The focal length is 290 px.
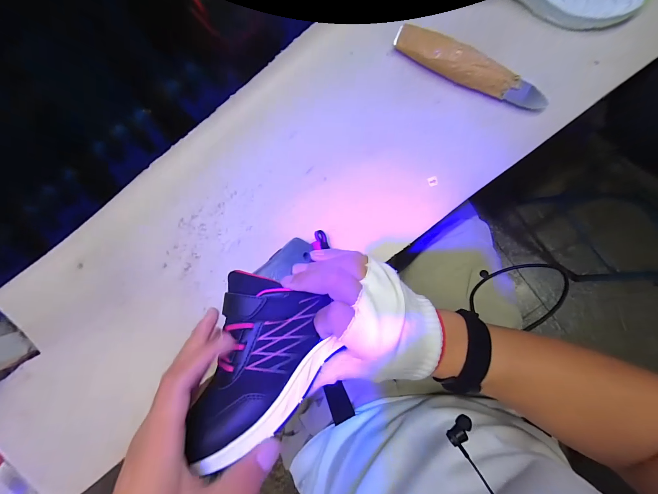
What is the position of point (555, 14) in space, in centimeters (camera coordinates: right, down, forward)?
(23.6, -24.3, 29.7)

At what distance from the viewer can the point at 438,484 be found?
0.247 metres

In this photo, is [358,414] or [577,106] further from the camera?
[358,414]

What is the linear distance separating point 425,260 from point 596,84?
288 millimetres

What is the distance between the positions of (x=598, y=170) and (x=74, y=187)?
1405 millimetres

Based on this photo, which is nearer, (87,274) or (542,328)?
(87,274)

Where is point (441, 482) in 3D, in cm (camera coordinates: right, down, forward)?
(9.7, 20.4, 24.8)

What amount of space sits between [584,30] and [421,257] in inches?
12.76

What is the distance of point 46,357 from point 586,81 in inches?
27.10

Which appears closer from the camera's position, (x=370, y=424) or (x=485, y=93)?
(x=485, y=93)

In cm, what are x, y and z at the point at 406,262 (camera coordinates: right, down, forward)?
(13.8, 2.7, 50.7)

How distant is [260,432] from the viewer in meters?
0.212

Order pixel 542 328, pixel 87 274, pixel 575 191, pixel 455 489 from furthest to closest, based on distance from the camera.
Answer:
pixel 542 328
pixel 575 191
pixel 87 274
pixel 455 489

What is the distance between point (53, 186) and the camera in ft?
1.372

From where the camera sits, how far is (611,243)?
0.954 metres

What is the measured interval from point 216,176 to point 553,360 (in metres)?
0.395

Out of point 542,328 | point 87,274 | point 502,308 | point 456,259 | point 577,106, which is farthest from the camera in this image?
point 542,328

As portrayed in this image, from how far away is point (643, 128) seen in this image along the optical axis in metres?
0.847

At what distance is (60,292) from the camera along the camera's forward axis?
0.349 meters

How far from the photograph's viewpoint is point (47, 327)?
353 mm

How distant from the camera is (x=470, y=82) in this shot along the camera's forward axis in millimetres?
293

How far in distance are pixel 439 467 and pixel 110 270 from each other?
41.8 cm

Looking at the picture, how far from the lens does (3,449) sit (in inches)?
14.11
